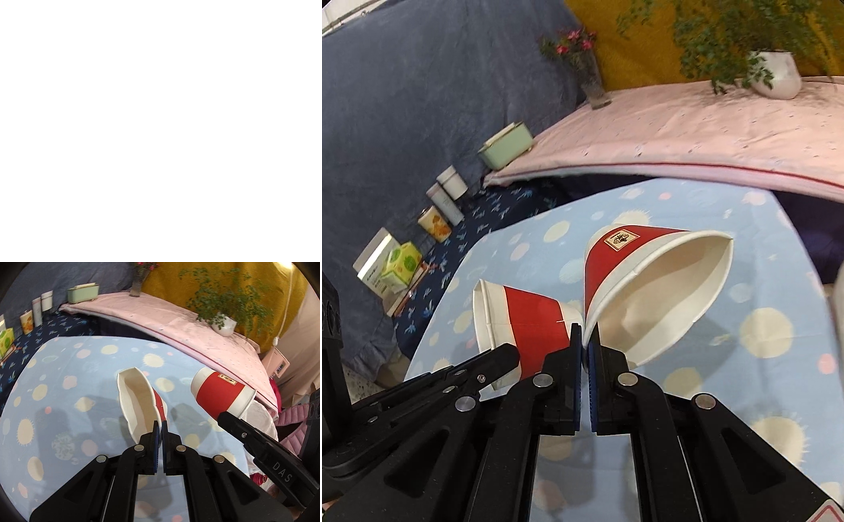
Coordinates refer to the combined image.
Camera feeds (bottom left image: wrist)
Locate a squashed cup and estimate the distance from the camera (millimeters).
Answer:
[138,401], 143 millimeters

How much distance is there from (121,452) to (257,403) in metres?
0.470

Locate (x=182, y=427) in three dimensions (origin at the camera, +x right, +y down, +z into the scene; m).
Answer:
(0.045, 0.073, 0.245)

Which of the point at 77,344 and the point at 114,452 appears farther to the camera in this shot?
the point at 77,344

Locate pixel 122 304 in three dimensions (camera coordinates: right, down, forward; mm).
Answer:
(-219, -505, 559)

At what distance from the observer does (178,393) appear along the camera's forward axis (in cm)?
30.0

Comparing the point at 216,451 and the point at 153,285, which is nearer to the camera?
the point at 216,451

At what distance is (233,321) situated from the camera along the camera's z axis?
1.859ft

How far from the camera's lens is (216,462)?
0.060m

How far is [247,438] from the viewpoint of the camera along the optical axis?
8.3 centimetres

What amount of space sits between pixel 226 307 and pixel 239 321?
0.416ft

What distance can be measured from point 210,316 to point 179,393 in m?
0.586

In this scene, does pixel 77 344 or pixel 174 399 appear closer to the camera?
pixel 174 399

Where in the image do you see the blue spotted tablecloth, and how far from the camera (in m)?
(59, 386), 0.218 m

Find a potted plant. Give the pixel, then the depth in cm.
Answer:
(224,324), 58.7 cm

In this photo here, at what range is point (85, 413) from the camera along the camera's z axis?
0.666 ft

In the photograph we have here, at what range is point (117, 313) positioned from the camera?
429 millimetres

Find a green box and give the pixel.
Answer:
[83, 292]

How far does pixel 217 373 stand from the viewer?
0.506 feet

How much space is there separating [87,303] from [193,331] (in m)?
0.610

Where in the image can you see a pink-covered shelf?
[179, 322]

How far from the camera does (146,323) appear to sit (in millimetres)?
422
